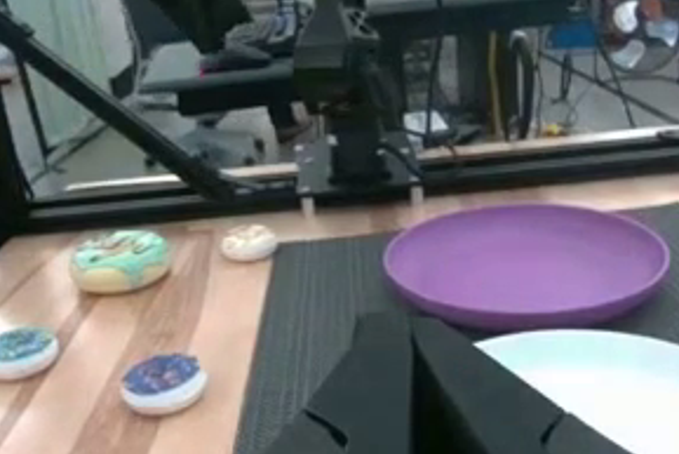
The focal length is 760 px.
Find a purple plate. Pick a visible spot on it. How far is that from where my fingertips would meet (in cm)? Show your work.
Where the fingertips would meet: at (406, 344), depth ~ 10.9 cm
Purple plate: at (527, 266), depth ~ 56.1 cm
Ahead = object depth - fingertip depth = 56.1 - 10.9 = 45.2 cm
Right of the fingertips ~ 13.3 cm
Down from the fingertips ~ 2.0 cm
Distance = sqrt(ahead**2 + right**2 + down**2) = sqrt(45.2**2 + 13.3**2 + 2.0**2) = 47.2 cm
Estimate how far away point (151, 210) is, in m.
0.769
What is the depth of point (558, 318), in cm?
44.8
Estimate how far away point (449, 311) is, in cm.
47.4
